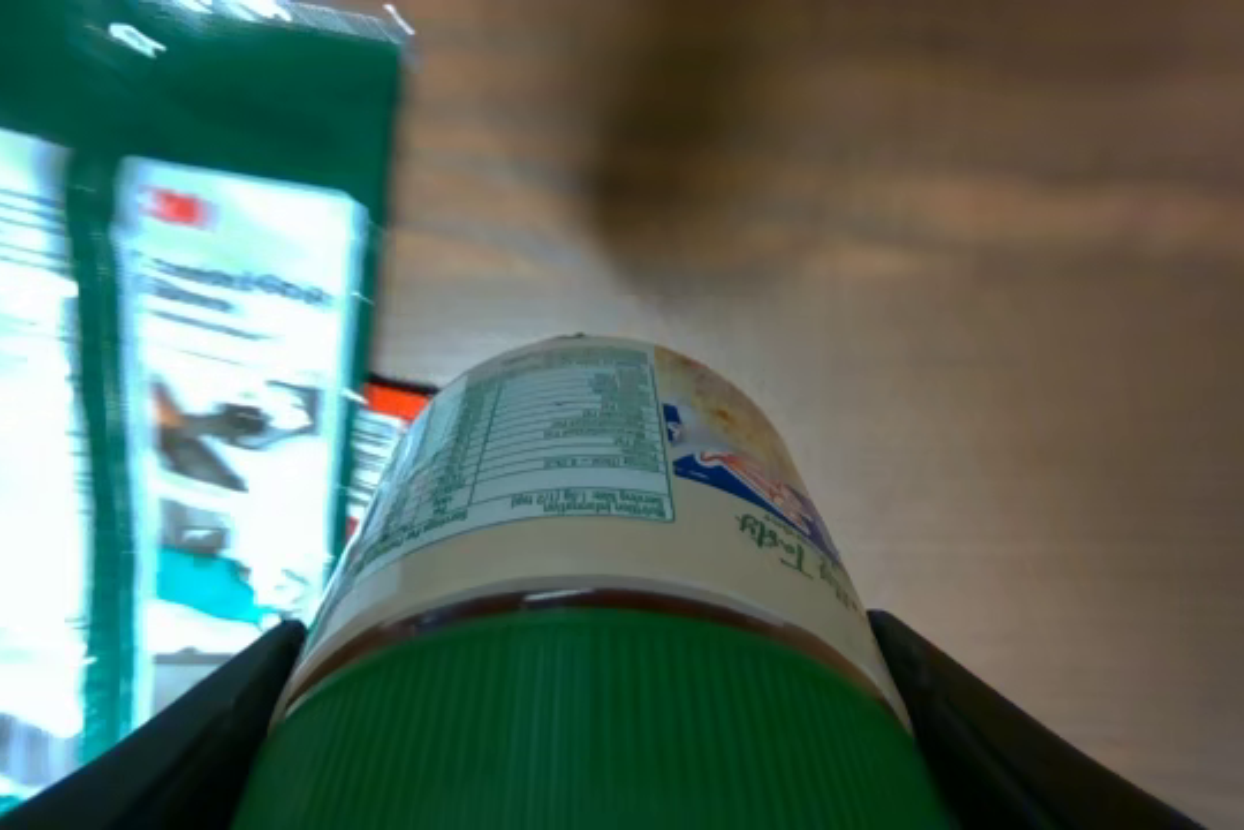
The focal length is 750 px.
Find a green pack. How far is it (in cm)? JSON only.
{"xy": [143, 141], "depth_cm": 19.1}
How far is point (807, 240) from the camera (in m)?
0.19
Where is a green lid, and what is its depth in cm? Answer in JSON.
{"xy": [609, 718], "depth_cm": 5.6}
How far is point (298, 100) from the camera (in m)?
0.19
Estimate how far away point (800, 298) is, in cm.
19.7
